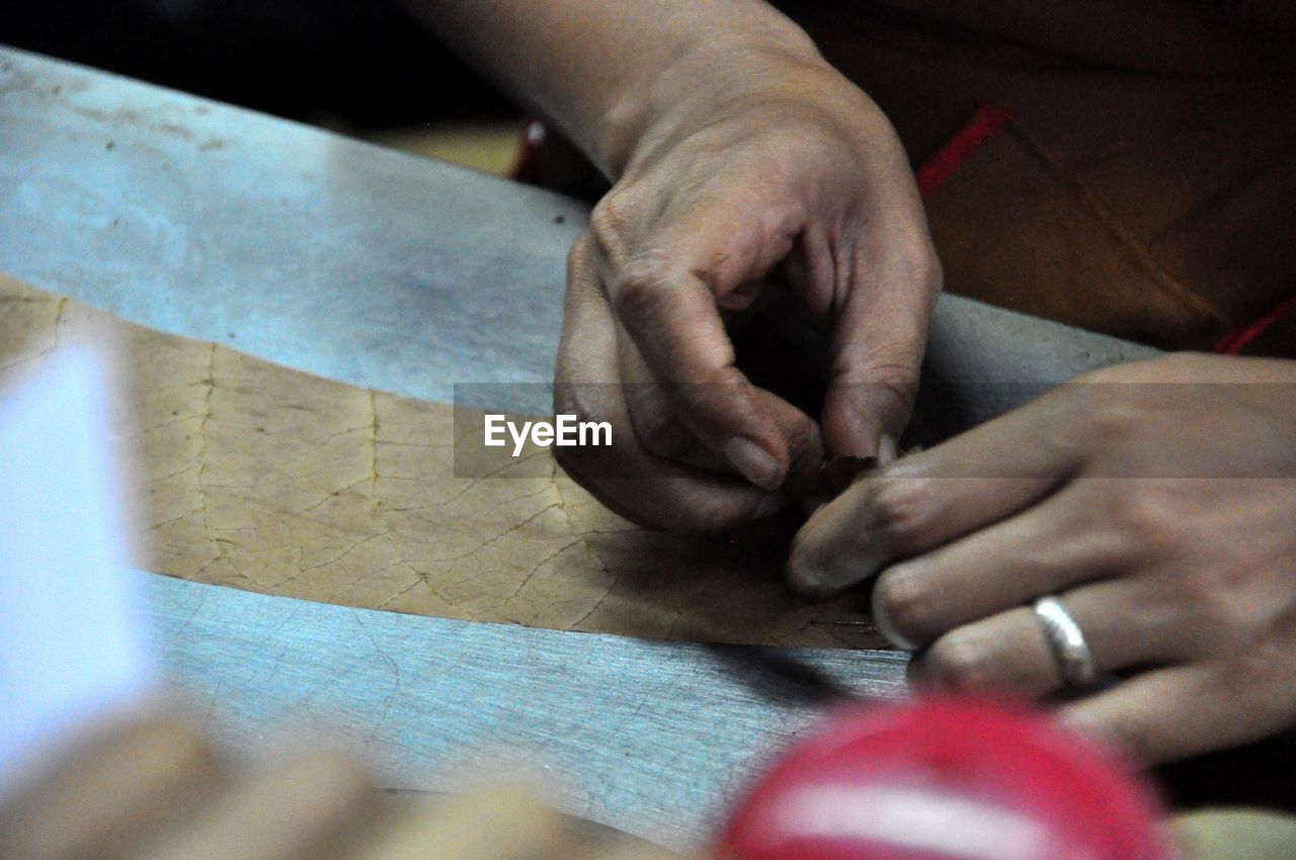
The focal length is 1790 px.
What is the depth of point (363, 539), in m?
0.440
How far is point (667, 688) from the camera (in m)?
0.401
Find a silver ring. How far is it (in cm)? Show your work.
Position in the image: (1065, 642)
Opposite edges: (1044, 597), (1086, 685)
Span in pixels = sqrt((1086 - 1044)**2 + (685 - 597)**2) = 98 px
Actual span ~ 2.0 cm
Depth = focal length * actual span / span in pixels = 1790 * 2.0 / 98 = 36.5 cm
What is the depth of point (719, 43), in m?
0.507
